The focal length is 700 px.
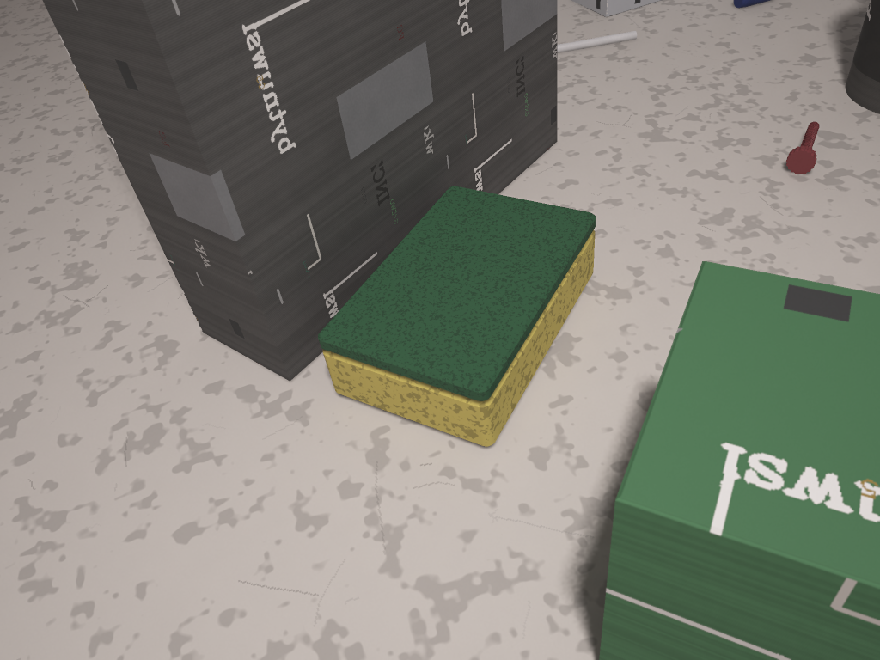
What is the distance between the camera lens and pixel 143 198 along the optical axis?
24.1 centimetres

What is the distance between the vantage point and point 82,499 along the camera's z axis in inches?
9.20

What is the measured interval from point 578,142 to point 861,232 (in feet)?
0.455

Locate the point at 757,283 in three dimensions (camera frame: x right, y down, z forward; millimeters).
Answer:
(72, -11, 159)

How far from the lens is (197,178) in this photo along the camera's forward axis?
20.7cm

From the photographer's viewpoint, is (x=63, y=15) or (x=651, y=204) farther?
(x=651, y=204)

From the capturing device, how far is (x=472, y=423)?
0.222 meters

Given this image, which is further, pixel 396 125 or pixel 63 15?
pixel 396 125

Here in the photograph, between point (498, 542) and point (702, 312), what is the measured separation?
0.093m

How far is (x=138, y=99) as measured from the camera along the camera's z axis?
19.9 centimetres

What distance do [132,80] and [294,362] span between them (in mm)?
108

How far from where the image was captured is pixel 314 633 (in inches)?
7.55

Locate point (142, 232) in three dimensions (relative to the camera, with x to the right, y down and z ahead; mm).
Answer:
(-148, -48, 349)

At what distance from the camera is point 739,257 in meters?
0.284

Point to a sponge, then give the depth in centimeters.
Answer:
[462, 312], 23.5 centimeters

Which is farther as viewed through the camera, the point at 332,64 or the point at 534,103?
the point at 534,103

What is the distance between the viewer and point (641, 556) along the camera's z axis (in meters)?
0.132

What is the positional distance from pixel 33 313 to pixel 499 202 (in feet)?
0.691
